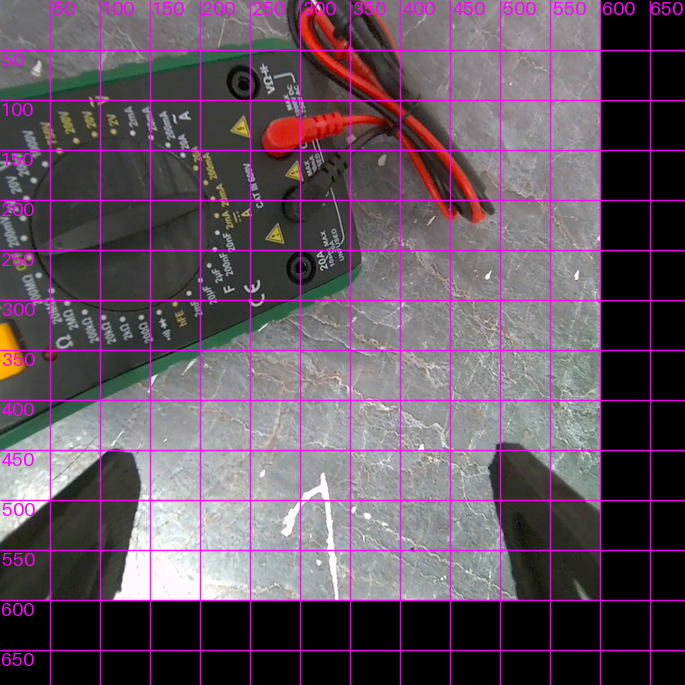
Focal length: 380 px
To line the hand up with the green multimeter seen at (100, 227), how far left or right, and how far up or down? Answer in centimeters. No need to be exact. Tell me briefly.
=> 6 cm left and 5 cm up to line up with the green multimeter seen at (100, 227).
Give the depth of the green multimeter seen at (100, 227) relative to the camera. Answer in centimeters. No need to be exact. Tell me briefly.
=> 10 cm or so.
